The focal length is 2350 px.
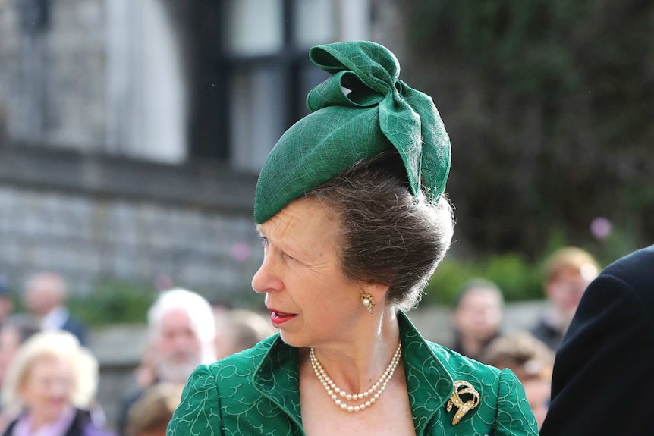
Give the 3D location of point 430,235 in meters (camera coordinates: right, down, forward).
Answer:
(0.21, 0.04, 4.81)

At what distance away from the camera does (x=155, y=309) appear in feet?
39.4

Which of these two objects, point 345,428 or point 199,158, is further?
point 199,158

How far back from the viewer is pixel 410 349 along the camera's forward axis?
199 inches

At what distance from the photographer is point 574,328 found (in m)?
5.21

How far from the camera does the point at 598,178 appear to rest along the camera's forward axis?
2511 centimetres

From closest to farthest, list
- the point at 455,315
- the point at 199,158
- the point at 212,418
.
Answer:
the point at 212,418 < the point at 455,315 < the point at 199,158

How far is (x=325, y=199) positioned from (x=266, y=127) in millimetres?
24586

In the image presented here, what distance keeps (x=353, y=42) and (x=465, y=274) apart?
15749mm

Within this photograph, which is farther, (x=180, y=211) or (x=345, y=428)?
(x=180, y=211)

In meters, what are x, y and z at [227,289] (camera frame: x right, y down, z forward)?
(-0.97, 0.70, 23.08)

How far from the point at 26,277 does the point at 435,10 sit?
23.9ft

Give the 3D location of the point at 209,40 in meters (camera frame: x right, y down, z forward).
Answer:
(-1.48, -2.22, 29.45)

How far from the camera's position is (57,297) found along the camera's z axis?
54.2 feet

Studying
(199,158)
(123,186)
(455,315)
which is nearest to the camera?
(455,315)

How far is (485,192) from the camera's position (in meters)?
26.3

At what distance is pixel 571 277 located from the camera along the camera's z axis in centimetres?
1356

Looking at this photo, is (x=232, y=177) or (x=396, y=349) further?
(x=232, y=177)

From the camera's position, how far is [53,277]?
16.6 meters

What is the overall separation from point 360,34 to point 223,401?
22538 mm

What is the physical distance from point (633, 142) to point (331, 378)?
2018 centimetres

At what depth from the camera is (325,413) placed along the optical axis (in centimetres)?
483

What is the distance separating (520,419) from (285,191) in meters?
0.73
